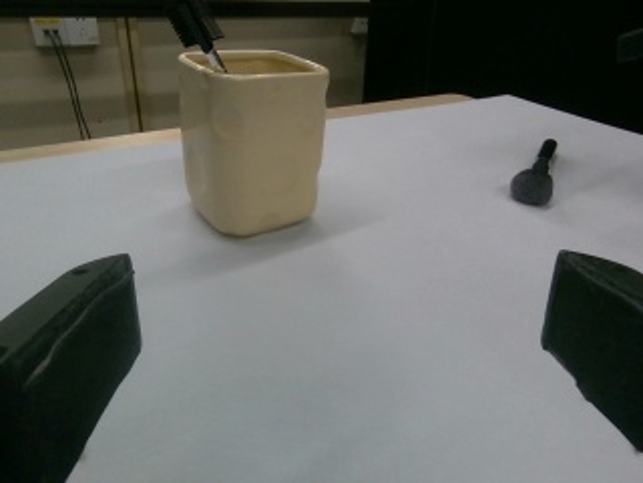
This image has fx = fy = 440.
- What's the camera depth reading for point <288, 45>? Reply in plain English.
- Point <288, 45> is at a depth of 65.9 in.
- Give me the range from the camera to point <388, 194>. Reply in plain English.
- The estimated depth of point <388, 194> from the camera is 15.1 in.
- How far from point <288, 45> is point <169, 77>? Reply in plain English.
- The direct distance between point <169, 77> and point <288, 45> works out to 19.3 in.
